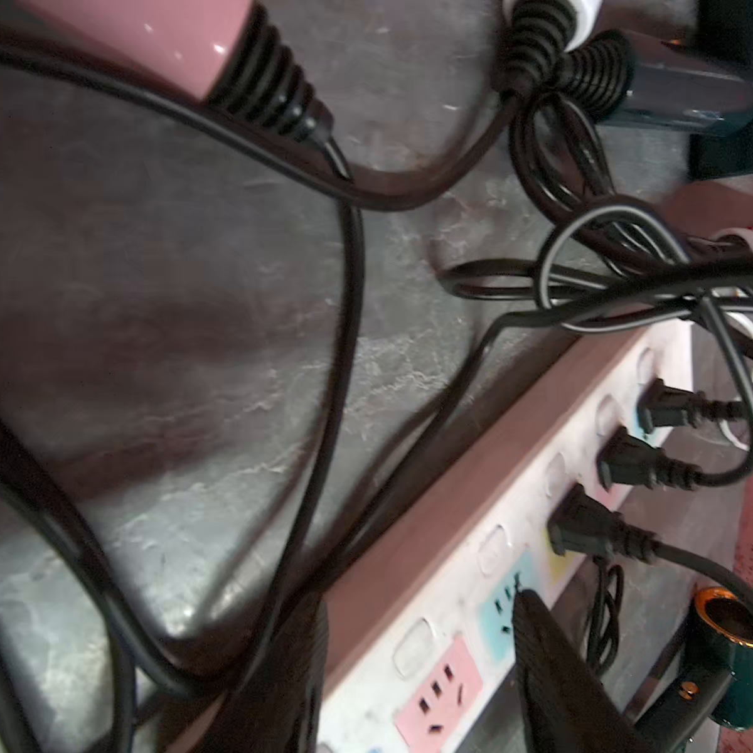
L/R offset from the gripper to the black plug seen at x=632, y=464 ... 97 mm right
end effector advance needed to reach the black plug seen at x=632, y=464 ... 93 mm
the power strip seen at x=422, y=600 fingertip range ... 46 mm
